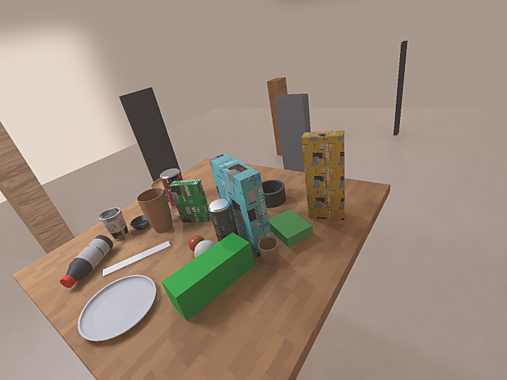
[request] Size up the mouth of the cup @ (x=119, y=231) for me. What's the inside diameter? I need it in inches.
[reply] 2 inches
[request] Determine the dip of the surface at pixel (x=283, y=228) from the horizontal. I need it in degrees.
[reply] 1°
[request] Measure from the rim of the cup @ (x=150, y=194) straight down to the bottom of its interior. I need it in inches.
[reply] 5 inches
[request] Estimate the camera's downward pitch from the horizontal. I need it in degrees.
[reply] 29°
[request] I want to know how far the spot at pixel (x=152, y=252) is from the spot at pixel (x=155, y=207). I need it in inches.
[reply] 5 inches
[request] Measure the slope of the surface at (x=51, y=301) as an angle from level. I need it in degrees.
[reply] 0°
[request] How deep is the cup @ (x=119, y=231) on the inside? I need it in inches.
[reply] 3 inches
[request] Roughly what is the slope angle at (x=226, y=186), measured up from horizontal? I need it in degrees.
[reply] 90°
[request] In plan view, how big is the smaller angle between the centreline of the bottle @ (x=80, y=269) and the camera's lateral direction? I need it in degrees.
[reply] 80°
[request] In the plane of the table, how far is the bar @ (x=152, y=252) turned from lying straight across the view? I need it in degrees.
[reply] 29°
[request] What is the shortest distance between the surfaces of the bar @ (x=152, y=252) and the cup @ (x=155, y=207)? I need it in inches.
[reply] 2 inches
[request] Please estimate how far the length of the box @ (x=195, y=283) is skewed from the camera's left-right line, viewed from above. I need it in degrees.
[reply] 43°
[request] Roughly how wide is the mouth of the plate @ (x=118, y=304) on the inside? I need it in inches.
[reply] 6 inches
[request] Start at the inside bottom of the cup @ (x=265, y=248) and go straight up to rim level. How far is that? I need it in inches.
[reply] 2 inches
